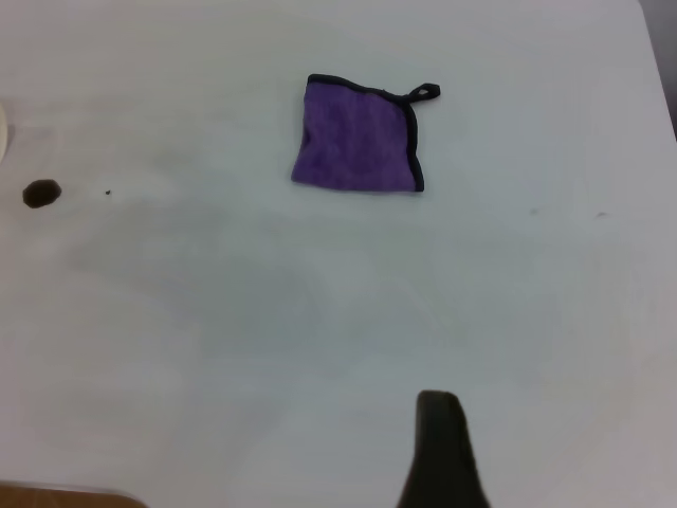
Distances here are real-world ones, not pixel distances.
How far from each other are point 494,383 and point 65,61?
1.633ft

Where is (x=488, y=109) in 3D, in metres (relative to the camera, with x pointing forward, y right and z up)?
(0.621, 0.149, 0.144)

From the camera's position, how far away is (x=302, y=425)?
1.532 ft

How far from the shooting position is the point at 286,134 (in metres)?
0.597

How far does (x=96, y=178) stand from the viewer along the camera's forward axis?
56.6cm

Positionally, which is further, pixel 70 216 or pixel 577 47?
pixel 577 47

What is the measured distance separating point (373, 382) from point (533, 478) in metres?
0.129

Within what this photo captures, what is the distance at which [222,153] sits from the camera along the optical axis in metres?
0.583

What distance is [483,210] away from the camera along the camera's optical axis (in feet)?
1.851

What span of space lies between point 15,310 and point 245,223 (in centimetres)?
19.1

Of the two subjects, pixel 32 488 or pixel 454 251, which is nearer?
pixel 32 488

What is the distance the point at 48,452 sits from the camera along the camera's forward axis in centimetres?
45.2

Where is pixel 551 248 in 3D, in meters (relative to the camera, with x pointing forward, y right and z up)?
(0.548, 0.185, 0.010)

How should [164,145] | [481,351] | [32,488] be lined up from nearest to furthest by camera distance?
[32,488], [481,351], [164,145]

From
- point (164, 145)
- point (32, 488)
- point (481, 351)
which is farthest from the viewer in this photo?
point (164, 145)

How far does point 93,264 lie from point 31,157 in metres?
0.129

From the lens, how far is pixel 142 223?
21.45 inches

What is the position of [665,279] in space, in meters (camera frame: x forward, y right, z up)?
(0.537, 0.275, -0.017)

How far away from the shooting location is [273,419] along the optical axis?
46.8cm

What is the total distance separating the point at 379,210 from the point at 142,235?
0.202 meters

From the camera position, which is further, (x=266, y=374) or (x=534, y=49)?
(x=534, y=49)

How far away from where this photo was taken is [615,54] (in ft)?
2.179

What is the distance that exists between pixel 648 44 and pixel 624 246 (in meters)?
0.257
